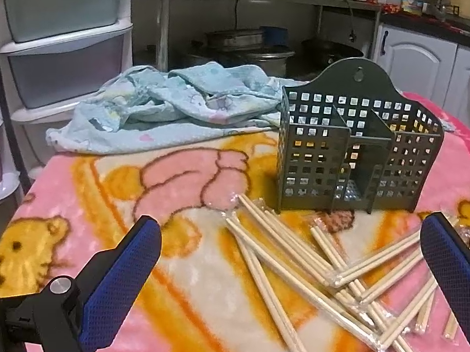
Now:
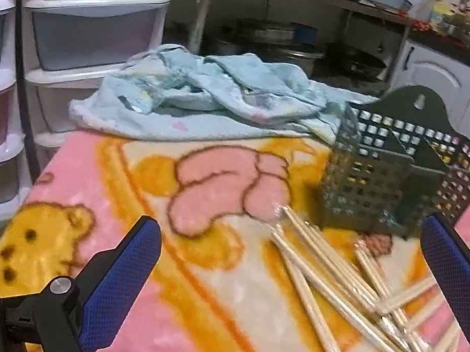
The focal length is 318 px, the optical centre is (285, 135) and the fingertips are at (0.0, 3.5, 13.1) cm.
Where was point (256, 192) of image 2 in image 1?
[215, 186]
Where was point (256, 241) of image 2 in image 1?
[212, 228]
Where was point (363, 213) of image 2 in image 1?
[316, 191]
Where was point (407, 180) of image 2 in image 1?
[357, 153]
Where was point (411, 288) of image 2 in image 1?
[371, 258]
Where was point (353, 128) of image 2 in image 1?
[292, 110]
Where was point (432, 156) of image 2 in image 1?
[380, 125]
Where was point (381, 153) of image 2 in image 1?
[319, 128]
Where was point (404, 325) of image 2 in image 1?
[362, 295]
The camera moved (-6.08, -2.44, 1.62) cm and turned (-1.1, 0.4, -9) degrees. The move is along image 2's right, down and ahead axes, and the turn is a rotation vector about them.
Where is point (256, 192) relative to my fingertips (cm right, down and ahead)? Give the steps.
Match in image 1: (215, 186)
Lens distortion: small
With the camera's turn undone = (215, 186) rotated by (1.1, -0.4, 9) degrees = (206, 168)
Shift in x = 206 - 256 = -50 px
Pixels from centre = 206 - 285 = -79 px
Depth = (focal length * move right - pixels from centre * move ahead) / shift = (318 * (-6.08) - (-79) * 1.62) / (-50) = (-1933.44 - (-127.98)) / (-50) = -1805.46 / (-50) = 36.1 cm
Right of the camera = (x - centre x) * depth / focal length = (256 - 285) * 36.1 / 318 = -3.3 cm
Down from the camera = (y - centre y) * depth / focal length = (192 - 135) * 36.1 / 318 = 6.5 cm
From the fingertips = (right, down, depth) - fingertips = (-3.3, 6.5, 36.1) - (0.0, 3.5, 13.1) = (-3.3, 3.0, 23.0) cm
Would the fingertips close on that exact spot? no
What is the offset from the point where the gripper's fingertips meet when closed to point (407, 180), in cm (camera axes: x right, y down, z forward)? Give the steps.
Match in image 1: (357, 153)
Lens distortion: too large to triangulate
Estimated depth: about 30.5 cm
Right of the camera: about 12.4 cm
Down from the camera: about 4.7 cm
From the fingertips = (right, down, depth) - fingertips = (12.4, 4.7, 30.5) - (0.0, 3.5, 13.1) = (12.4, 1.2, 17.4) cm
Would the fingertips close on that exact spot? no
